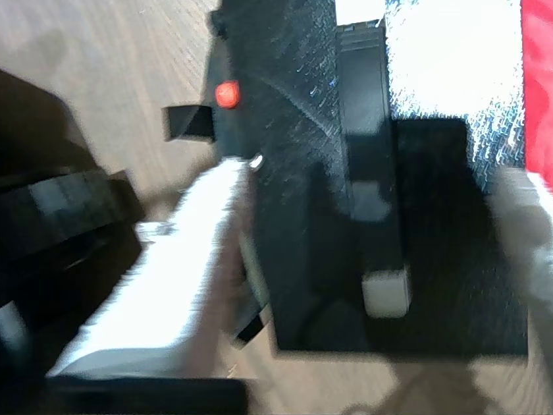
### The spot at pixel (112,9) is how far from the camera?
approximately 44.8 centimeters

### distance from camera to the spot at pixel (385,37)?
approximately 22.0 centimeters

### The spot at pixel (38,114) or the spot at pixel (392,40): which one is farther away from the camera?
the spot at pixel (38,114)

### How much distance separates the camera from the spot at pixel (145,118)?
approximately 46.0 centimeters

